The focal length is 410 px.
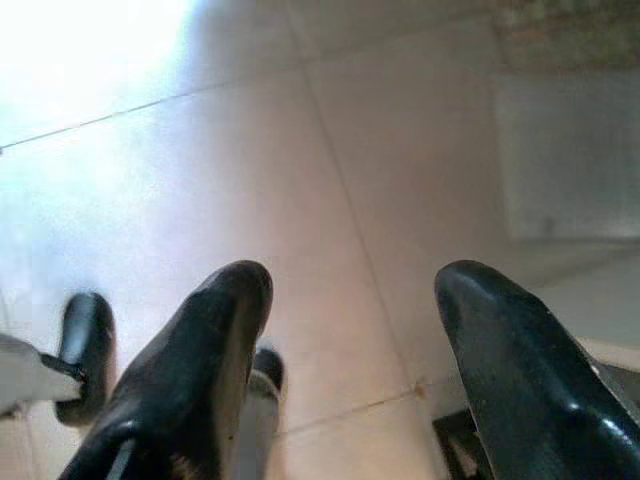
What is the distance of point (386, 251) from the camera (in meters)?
0.670

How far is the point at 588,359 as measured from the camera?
6.2cm

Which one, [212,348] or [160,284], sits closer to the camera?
[212,348]

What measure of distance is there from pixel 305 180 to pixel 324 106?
0.134 meters

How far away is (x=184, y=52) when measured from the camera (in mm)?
688

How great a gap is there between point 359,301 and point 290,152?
27.4 centimetres

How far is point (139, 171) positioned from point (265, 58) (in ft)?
0.945

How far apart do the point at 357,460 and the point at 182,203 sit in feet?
1.660

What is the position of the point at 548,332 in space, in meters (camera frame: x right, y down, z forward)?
(0.038, 0.016, 0.065)

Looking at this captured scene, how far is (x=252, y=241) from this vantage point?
26.01 inches

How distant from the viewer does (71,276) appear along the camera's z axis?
0.648 meters

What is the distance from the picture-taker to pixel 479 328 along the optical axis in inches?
3.14

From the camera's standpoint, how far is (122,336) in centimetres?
64.1

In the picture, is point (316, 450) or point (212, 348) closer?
point (212, 348)

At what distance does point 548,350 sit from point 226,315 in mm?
53

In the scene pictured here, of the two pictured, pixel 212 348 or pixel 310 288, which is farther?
pixel 310 288

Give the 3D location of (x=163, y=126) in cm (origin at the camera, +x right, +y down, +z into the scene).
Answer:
(-26.2, -18.6, 67.2)

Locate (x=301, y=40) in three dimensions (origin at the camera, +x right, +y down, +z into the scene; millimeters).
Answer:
(-31, -344, 698)

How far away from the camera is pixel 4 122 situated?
0.670m

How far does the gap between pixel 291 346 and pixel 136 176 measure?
1.246ft

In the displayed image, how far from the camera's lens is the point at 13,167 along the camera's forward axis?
0.662 metres
